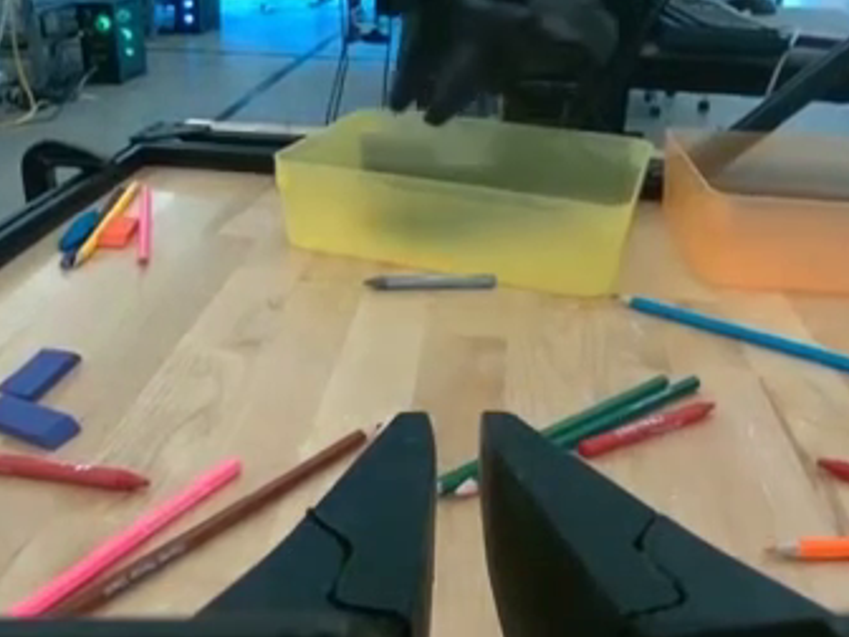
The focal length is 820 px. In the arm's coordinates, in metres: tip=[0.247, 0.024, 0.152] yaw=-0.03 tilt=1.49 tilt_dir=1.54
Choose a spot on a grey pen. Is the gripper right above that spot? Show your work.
Grey pen: at (430, 281)
Spot straight below the gripper: below the picture
Offset right in the picture ≈ 0.024 m
Offset up in the picture ≈ 0.419 m
Picture right, in the arm's axes = (cos(yaw), sin(yaw)) = (cos(-0.03), sin(-0.03)) = (1.000, -0.030)
Picture up, in the arm's axes = (-sin(yaw), cos(yaw)) = (0.030, 1.000)
Move = offset right × picture right + offset up × picture up = 0.024 × (1.000, -0.030) + 0.419 × (0.030, 1.000) = (0.037, 0.418) m
Goal = tip + move = (0.247, 0.024) + (0.037, 0.418) = (0.284, 0.442) m
Distance to move = √(0.037² + 0.418²) = 0.420 m
Lined up (within 0.02 m)? 0.420 ≥ 0.02, so no
